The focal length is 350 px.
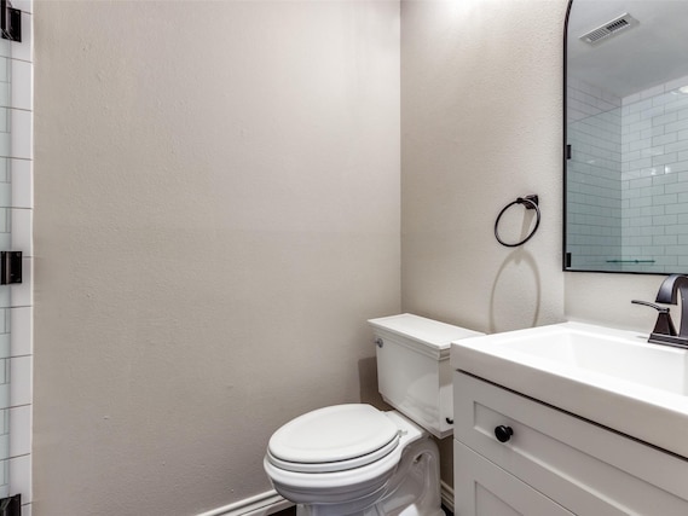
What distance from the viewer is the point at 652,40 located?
888 mm

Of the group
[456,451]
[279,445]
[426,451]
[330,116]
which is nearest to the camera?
[456,451]

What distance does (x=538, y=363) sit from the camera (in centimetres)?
67

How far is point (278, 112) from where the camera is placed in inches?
58.1

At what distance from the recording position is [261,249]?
145 cm

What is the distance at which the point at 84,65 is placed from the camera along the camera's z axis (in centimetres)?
118

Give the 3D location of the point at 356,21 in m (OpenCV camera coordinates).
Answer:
(0.06, -1.11, 1.63)

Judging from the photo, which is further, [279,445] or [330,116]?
[330,116]

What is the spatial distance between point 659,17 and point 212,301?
64.2 inches

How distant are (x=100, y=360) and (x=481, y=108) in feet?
5.33

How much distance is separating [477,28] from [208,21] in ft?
3.38

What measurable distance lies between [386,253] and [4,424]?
148 centimetres

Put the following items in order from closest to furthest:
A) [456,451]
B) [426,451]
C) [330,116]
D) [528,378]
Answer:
[528,378], [456,451], [426,451], [330,116]

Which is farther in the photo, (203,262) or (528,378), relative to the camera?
(203,262)

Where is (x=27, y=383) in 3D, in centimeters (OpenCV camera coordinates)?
(-96, 38, 110)

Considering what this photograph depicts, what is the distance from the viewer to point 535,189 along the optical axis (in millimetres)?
1119

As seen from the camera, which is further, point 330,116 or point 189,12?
point 330,116

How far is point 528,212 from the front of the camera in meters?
1.14

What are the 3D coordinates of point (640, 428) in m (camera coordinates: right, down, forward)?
(0.44, 0.25, 0.49)

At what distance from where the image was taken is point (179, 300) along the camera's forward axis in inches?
51.6

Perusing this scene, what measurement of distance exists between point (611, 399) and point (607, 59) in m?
0.98

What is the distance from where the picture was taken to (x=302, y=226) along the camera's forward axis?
1.52 meters

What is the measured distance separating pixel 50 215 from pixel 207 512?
1.20m
